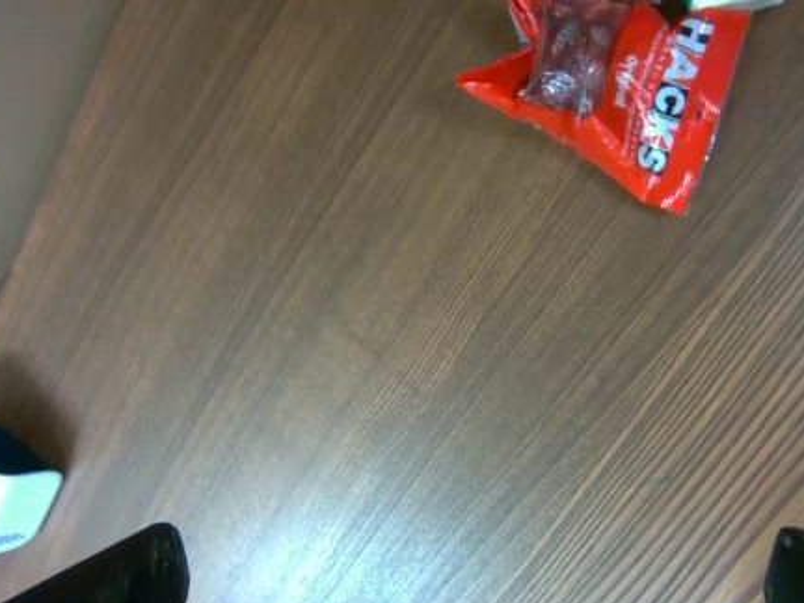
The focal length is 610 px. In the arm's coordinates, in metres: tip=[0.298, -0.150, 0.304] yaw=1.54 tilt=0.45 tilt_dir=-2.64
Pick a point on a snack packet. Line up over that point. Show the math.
Snack packet: pixel (616, 82)
Going straight down, the gripper lands at: (592, 364)
Error right in the picture ≈ 0.015 m
Error up in the picture ≈ 0.170 m
Picture right, in the arm's axes = (cos(yaw), sin(yaw)) = (cos(1.54), sin(1.54)) = (0.031, 1.000)
Picture up, in the arm's axes = (-sin(yaw), cos(yaw)) = (-1.000, 0.031)
Move = error right × picture right + error up × picture up = 0.015 × (0.031, 1.000) + 0.170 × (-1.000, 0.031) = (-0.170, 0.020) m
Target = tip + move = (0.298, -0.150) + (-0.170, 0.020) = (0.128, -0.130) m
Distance to move = √((-0.170)² + 0.020²) = 0.171 m
Lined up to begin with (within 0.02 m)? 0.171 ≥ 0.02, so no
